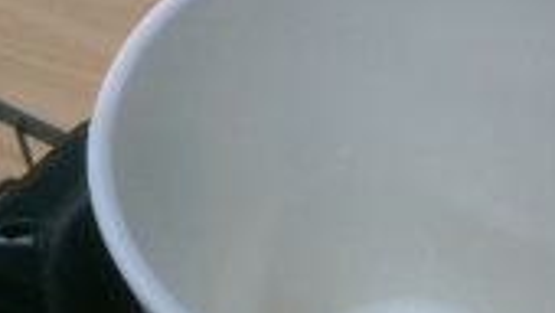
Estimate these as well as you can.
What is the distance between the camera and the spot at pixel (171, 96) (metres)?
0.081 m
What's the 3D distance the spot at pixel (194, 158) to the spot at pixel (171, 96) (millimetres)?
10 mm
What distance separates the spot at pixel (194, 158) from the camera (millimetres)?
88 mm
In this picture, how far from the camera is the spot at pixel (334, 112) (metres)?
0.101 m
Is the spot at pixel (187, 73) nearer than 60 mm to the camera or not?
no
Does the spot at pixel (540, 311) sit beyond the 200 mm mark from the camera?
no
